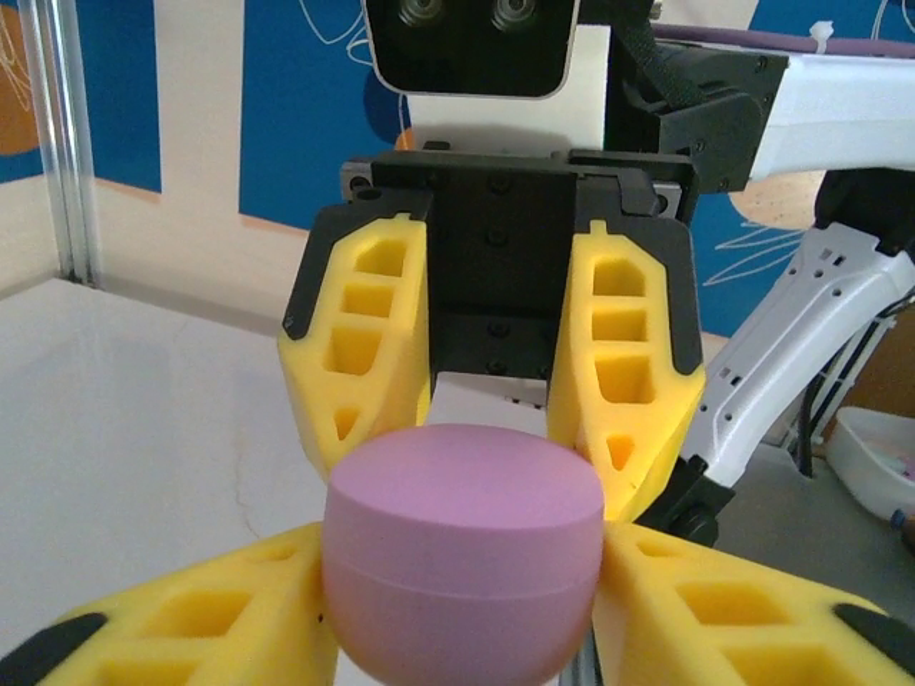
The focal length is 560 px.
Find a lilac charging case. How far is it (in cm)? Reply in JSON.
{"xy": [462, 546], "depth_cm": 6.5}
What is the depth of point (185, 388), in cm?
61.0
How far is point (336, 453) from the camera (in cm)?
9.8
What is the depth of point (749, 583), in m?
0.067
